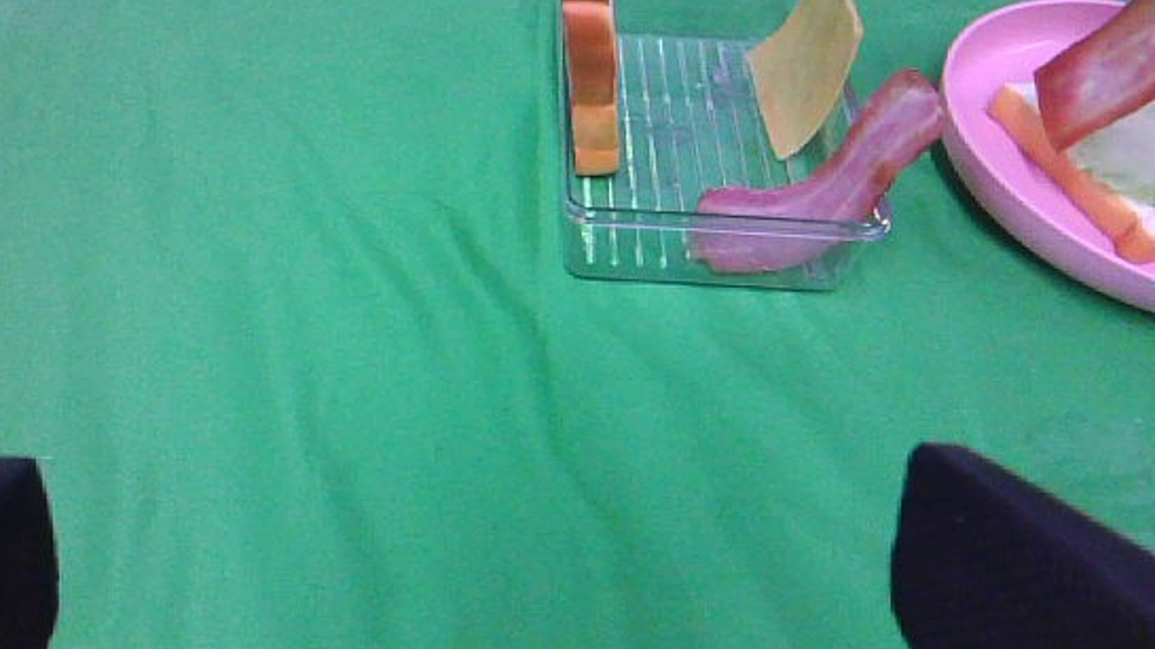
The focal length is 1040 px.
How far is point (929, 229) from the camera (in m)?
0.493
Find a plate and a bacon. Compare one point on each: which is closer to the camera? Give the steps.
Plate: at (1012, 41), depth ~ 55.9 cm
Bacon: at (904, 117), depth ~ 42.8 cm
Comparison: 42.8 < 55.9
Closer to the camera: bacon
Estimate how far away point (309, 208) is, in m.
0.483
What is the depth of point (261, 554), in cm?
37.4
